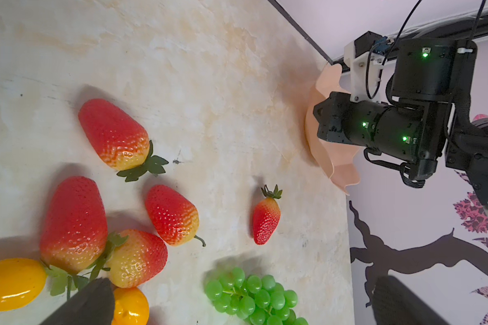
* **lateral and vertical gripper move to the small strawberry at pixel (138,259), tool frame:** Left by 0.077 m, down by 0.085 m
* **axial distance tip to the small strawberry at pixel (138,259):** 0.088 m
